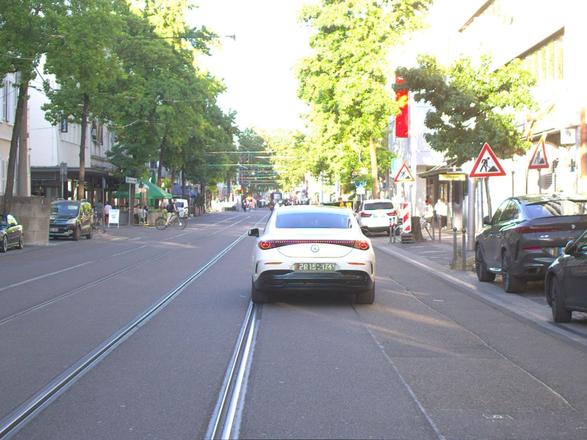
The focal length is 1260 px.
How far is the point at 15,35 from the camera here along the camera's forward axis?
44.2m

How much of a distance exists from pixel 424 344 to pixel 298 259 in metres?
4.33

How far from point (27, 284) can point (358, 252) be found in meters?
8.06

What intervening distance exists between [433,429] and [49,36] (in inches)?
1540

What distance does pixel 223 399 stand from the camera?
9.56 metres

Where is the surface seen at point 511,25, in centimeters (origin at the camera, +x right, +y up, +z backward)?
(914, 810, -5276)

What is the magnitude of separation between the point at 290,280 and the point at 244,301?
176 centimetres

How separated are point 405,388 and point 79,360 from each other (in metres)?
3.39

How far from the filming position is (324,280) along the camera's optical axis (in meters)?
17.4

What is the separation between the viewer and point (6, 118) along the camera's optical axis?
63336 mm

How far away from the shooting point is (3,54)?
43675mm

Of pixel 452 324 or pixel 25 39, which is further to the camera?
pixel 25 39

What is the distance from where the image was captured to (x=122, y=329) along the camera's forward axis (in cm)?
1472

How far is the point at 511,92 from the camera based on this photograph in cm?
2877

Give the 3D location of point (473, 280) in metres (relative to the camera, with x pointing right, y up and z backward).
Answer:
(3.56, -1.20, -24.88)

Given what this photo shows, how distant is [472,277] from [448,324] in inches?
406

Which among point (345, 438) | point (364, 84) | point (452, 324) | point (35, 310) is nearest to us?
point (345, 438)

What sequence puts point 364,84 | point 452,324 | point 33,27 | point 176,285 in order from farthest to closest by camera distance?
point 364,84 > point 33,27 > point 176,285 > point 452,324

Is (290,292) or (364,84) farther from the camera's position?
(364,84)

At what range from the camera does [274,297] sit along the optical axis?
18.1 meters

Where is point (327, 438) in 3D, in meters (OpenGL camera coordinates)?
(0.22, -1.39, -8.05)

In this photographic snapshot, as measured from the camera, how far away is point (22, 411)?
29.9ft

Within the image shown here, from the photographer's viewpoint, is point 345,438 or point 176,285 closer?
point 345,438
